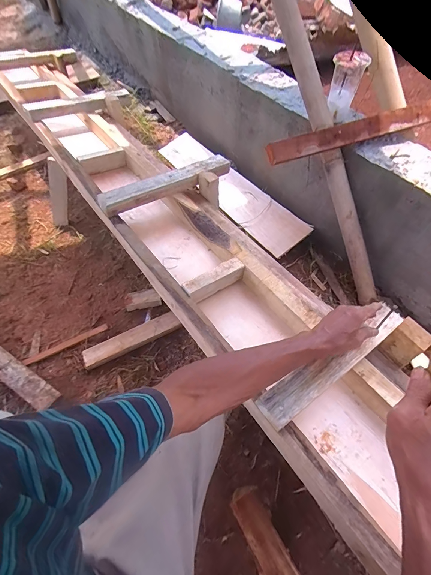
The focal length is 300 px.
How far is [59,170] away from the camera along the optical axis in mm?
1076

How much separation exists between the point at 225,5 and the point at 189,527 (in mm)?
2598

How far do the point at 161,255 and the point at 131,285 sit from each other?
12.00 inches

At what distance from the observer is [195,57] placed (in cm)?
120.6

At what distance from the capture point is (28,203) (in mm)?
1227

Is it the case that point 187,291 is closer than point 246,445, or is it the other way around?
point 187,291

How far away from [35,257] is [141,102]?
1.167m

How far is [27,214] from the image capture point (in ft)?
3.939

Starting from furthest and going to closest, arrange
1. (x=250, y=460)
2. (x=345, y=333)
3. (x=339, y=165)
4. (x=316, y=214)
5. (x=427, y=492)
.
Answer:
1. (x=316, y=214)
2. (x=339, y=165)
3. (x=250, y=460)
4. (x=345, y=333)
5. (x=427, y=492)

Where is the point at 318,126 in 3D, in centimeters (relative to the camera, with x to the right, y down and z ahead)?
(28.0, -43.8, 81.3)

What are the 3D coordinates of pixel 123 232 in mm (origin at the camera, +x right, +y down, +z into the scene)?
(-235, -140, 759)

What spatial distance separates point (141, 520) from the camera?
0.419 metres

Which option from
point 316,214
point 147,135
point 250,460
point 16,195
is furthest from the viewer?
point 147,135

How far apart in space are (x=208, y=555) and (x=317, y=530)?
24.8cm

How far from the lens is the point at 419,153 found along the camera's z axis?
77.3cm

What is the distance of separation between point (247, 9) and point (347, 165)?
1910 mm

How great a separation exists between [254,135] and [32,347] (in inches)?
41.27

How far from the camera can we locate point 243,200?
1177mm

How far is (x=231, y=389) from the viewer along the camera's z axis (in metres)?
0.376

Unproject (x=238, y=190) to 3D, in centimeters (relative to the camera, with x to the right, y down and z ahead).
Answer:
(9.1, -38.8, 119.9)

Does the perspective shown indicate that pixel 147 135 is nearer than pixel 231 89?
No

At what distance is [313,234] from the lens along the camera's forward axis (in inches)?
41.11

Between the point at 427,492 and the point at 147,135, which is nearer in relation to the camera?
the point at 427,492
